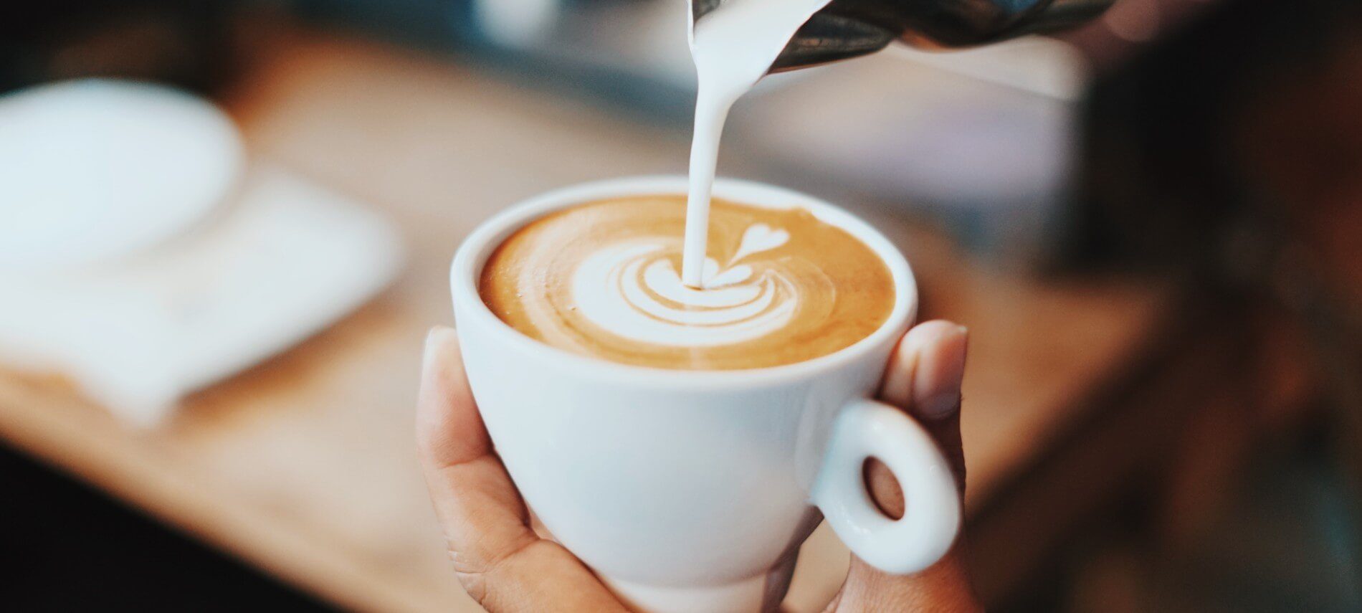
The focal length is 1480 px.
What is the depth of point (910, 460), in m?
0.26
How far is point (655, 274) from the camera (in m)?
0.31
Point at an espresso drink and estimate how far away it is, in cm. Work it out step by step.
Position in the image: (672, 317)
Edge pixels: (484, 277), (892, 293)
Span in the image = √((892 − 484)² + (293 − 277)²) = 408 px
Physical span ≈ 8.5 cm
Distance = focal length × physical span ÷ span in the image = 1480 × 8.5 ÷ 408 = 30.8 cm
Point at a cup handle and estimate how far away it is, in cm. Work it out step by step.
Position in the image: (912, 476)
Edge pixels: (850, 404), (922, 568)
Span in the image = √((922 − 850)² + (568 − 404)²) = 179 px
Physical span ≈ 3.2 cm
Distance = focal length × physical span ÷ span in the image = 1480 × 3.2 ÷ 179 = 26.5 cm
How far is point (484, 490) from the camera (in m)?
0.32
